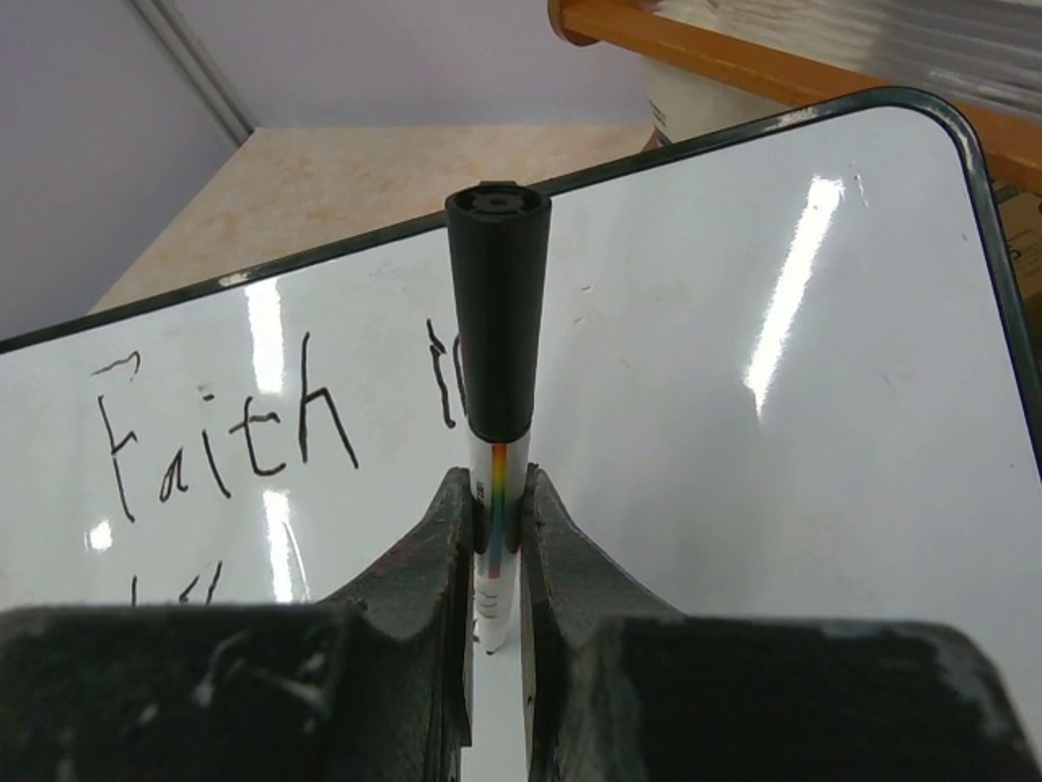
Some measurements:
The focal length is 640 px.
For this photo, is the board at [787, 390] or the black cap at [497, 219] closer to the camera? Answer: black cap
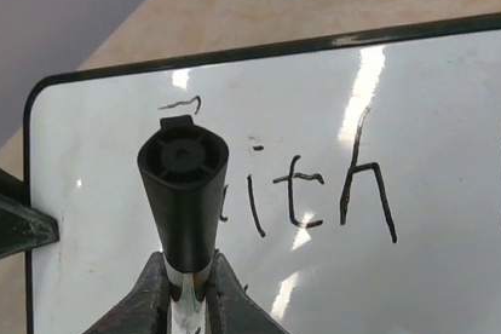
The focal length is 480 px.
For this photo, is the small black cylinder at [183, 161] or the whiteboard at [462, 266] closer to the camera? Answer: small black cylinder
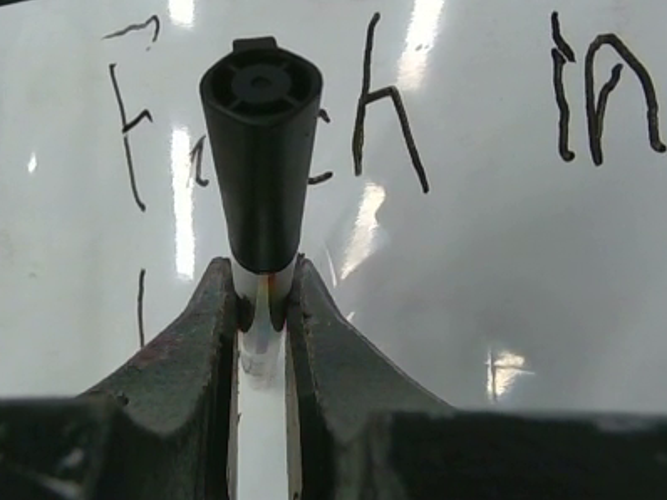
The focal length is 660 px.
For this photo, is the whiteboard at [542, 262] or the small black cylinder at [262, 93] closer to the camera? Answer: small black cylinder
